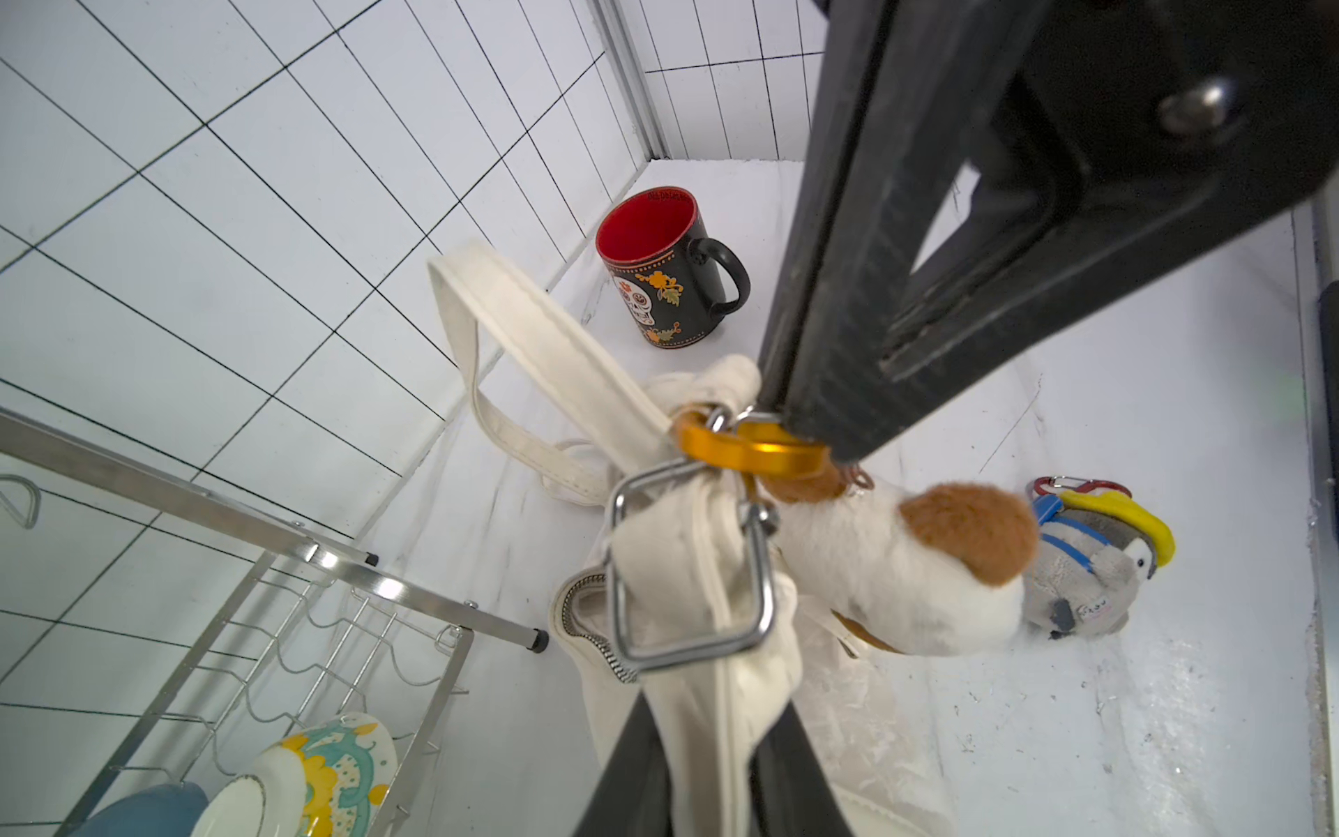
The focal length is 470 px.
Subtracting the camera distance of the red-lined mug from that of the plush toy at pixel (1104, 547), is the result positive or negative? Answer in JSON.
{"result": "negative"}

Starting from the middle of the photo, should the arm slide left or right to avoid the plush toy? Answer in JSON.
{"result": "left"}

Suppose something hits the plush toy on the side next to the red-lined mug. Does the plush toy move right or left in the image? Answer in JSON.
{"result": "right"}

Suppose the wrist-camera picture is spun 180 degrees. Of the plush toy or the red-lined mug, which ends up closer to the image's bottom? Answer in JSON.
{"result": "the red-lined mug"}

If the image is read out row by row starting from the top, is the red-lined mug reached after the plush toy? Answer in JSON.
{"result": "no"}

